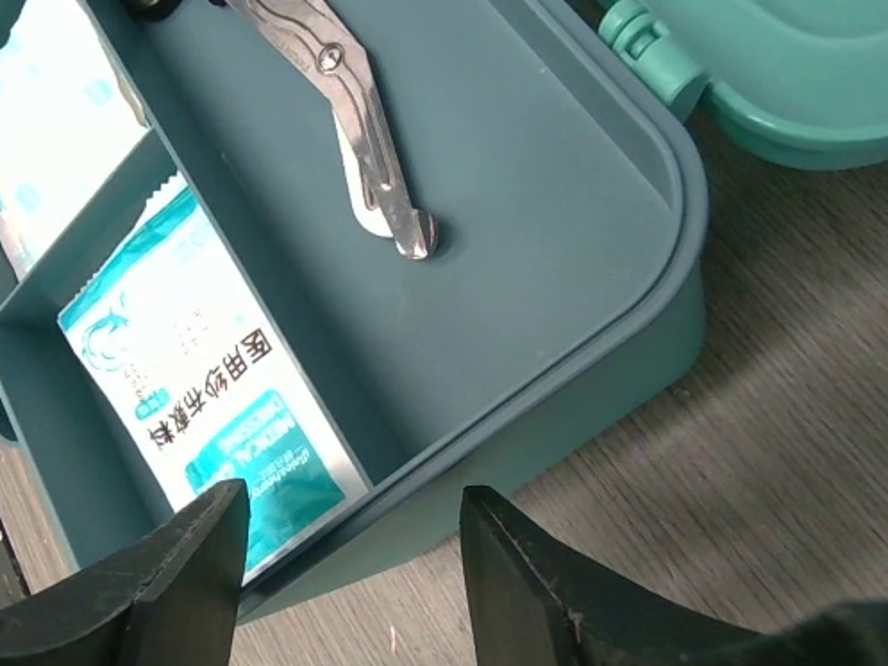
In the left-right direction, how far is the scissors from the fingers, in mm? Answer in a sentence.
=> The arm's lateral step to align the jaws with the scissors is 16 millimeters left.
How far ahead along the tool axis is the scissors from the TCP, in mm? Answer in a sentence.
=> The approach depth from the fingertips to the scissors is about 103 millimeters.
